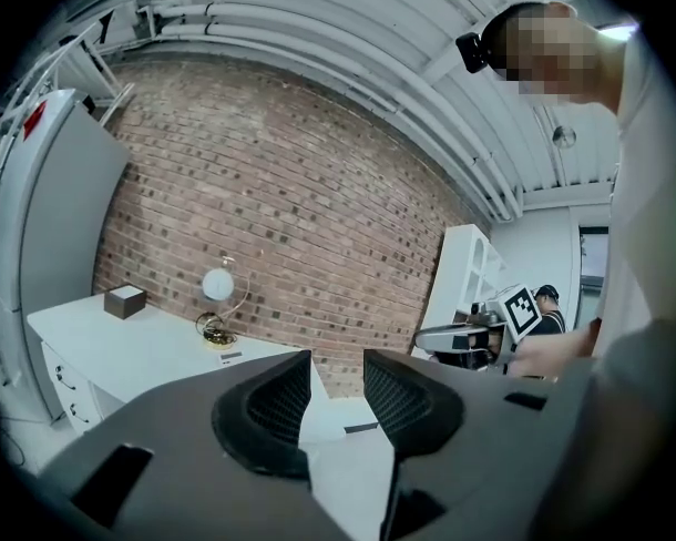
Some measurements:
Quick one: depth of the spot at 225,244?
~0.766 metres
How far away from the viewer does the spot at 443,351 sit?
~0.203 metres
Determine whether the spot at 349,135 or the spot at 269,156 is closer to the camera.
the spot at 269,156
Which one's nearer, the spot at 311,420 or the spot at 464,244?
the spot at 311,420
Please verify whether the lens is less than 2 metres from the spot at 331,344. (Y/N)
Y
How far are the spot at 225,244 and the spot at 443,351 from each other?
~0.960 metres
